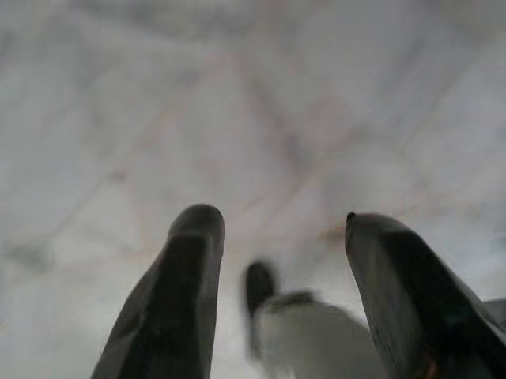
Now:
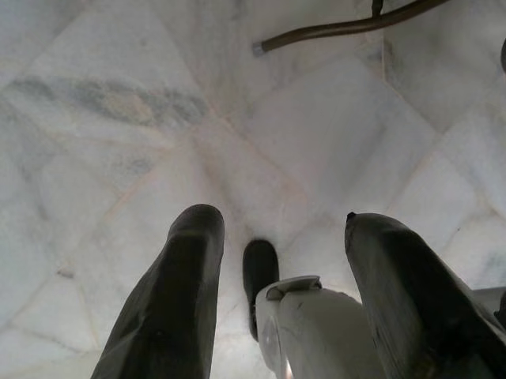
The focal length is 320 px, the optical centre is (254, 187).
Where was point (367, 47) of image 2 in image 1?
out of view
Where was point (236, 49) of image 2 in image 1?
out of view
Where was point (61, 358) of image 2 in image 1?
[115, 256]
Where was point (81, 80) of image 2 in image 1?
out of view
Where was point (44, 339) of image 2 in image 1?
[99, 238]
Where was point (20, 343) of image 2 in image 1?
[76, 242]
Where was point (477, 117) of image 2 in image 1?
out of view
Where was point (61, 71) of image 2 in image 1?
out of view
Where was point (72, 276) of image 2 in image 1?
[124, 179]
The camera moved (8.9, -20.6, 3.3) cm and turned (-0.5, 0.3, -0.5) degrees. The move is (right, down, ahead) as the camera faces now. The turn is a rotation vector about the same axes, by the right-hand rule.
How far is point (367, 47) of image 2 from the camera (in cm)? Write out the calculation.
In image 1: out of view, so can't triangulate
Estimated depth ≈ 68.9 cm
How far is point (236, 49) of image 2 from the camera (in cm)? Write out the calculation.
In image 1: out of view, so can't triangulate
Estimated depth ≈ 67.1 cm
